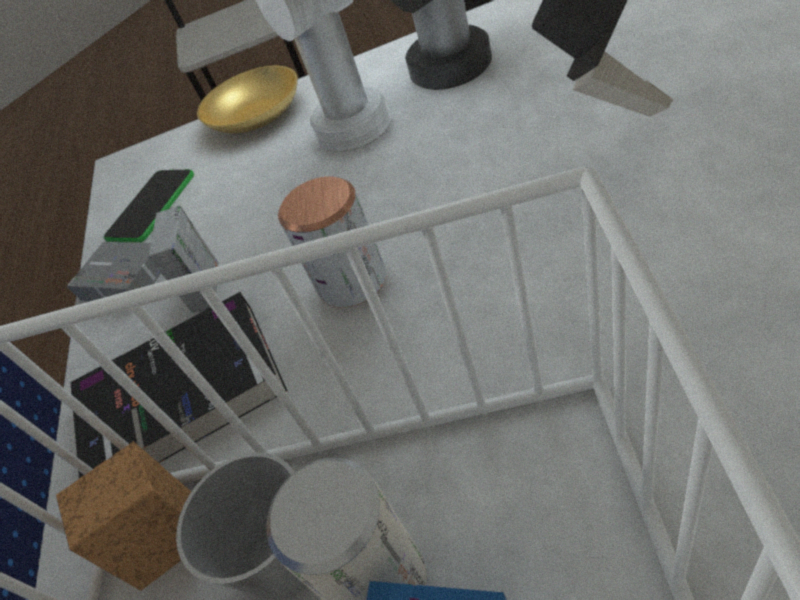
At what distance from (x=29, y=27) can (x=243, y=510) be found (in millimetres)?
4382

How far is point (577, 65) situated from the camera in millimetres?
340

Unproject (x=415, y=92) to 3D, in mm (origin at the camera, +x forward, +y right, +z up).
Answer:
(854, 21, 286)

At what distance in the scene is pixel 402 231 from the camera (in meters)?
0.35

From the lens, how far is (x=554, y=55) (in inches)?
32.41

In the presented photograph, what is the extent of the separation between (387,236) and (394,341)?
0.10 m

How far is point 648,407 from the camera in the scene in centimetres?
32.0

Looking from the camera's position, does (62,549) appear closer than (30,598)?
No

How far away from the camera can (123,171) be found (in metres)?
0.92

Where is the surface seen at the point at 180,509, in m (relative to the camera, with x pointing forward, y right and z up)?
(0.453, -0.160, -0.153)

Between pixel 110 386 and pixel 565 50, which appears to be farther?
pixel 110 386

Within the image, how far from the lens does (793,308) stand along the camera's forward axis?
0.48 metres

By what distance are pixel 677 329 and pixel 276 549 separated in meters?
0.23

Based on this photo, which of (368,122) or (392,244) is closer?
(392,244)

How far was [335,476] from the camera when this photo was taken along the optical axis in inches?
13.83

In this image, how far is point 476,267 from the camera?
603mm

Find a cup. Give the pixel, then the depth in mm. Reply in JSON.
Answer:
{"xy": [236, 527], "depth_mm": 453}

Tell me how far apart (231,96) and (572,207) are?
0.59 metres
